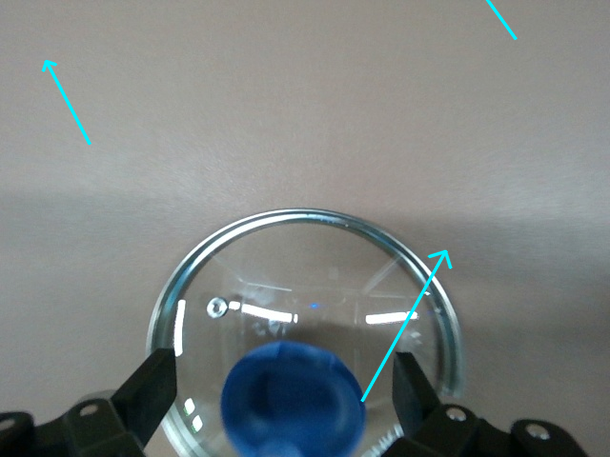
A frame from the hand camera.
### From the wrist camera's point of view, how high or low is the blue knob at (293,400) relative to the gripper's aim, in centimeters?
Down by 1.2cm.

